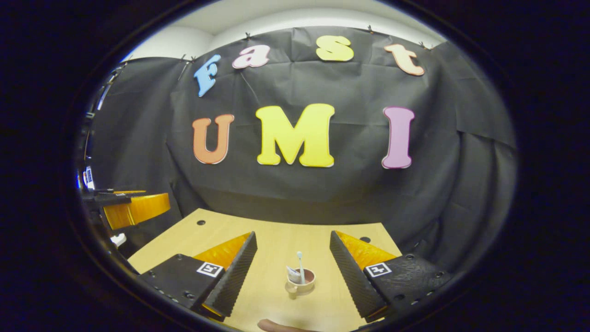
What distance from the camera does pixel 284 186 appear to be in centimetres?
68.4

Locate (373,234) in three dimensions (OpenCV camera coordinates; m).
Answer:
(0.369, 0.348, 0.572)

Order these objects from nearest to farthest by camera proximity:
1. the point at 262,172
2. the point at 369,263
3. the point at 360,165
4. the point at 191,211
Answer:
the point at 369,263
the point at 360,165
the point at 262,172
the point at 191,211

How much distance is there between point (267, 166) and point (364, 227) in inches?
23.37

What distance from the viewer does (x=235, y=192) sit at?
2.344 feet

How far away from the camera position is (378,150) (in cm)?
55.0

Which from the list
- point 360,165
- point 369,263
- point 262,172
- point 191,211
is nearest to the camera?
point 369,263

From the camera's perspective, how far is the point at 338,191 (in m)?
0.632

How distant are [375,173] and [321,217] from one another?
13.82 inches

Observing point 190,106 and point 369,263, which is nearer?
point 369,263

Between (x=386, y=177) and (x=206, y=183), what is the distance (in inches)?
36.82

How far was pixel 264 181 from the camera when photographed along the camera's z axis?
69.2 cm

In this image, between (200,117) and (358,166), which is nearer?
(358,166)

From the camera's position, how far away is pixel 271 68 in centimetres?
60.0

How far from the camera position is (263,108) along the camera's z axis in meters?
0.645

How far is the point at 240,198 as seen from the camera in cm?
71.7

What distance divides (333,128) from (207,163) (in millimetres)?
694

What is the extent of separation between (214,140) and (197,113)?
278 mm

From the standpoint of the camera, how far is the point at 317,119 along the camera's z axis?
603mm

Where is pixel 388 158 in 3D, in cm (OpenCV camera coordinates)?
(39.4, -5.8, 54.3)

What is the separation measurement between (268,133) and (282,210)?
429 millimetres

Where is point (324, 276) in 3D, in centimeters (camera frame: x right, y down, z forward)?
(9.7, 40.4, 36.6)

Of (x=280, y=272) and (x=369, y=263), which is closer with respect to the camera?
(x=369, y=263)
